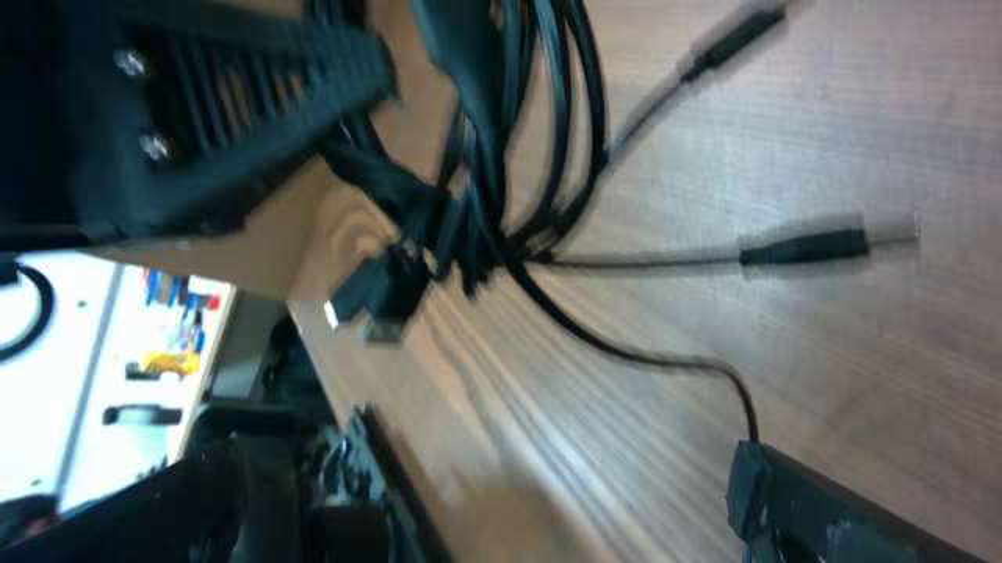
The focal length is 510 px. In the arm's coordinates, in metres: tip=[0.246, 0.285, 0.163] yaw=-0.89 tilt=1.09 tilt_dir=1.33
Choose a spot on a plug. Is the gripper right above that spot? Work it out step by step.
Plug: pixel (384, 288)
Where the gripper would land: (829, 468)
Gap right in the image: about -0.038 m
Gap up in the image: about 0.045 m
Image right, in the arm's axes = (cos(yaw), sin(yaw)) = (cos(-0.89), sin(-0.89)) = (0.629, -0.777)
Image up, in the arm's axes = (-sin(yaw), cos(yaw)) = (0.777, 0.629)
Move = gap right * image right + gap up * image up = -0.038 * (0.629, -0.777) + 0.045 * (0.777, 0.629) = (0.011, 0.058) m
Target = tip + move = (0.246, 0.285) + (0.011, 0.058) = (0.257, 0.343) m
Length of the move = sqrt(0.011^2 + 0.058^2) = 0.059 m
Lined up (within 0.02 m)? 0.059 >= 0.02, so no
